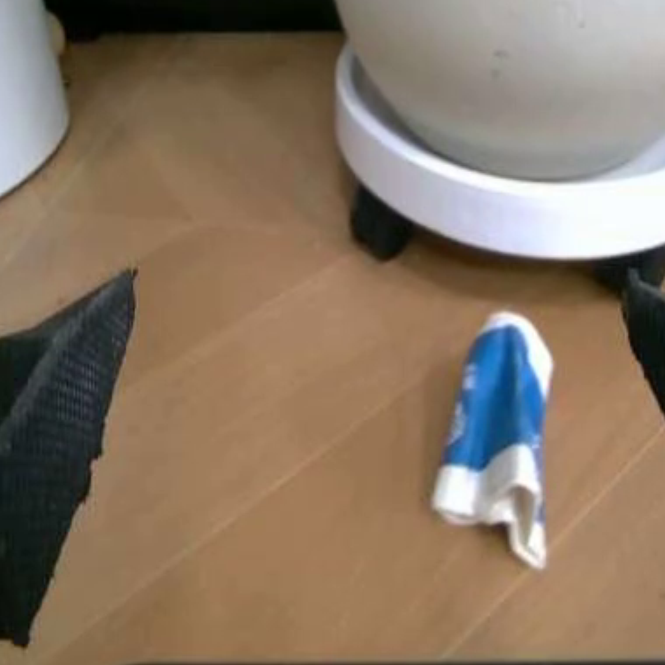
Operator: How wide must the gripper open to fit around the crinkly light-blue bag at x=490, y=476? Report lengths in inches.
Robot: Looks like 2.4 inches.
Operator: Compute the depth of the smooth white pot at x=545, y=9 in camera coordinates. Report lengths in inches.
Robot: Depth: 14.5 inches.
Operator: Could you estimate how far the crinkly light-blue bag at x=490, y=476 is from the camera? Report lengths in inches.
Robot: 14.5 inches.
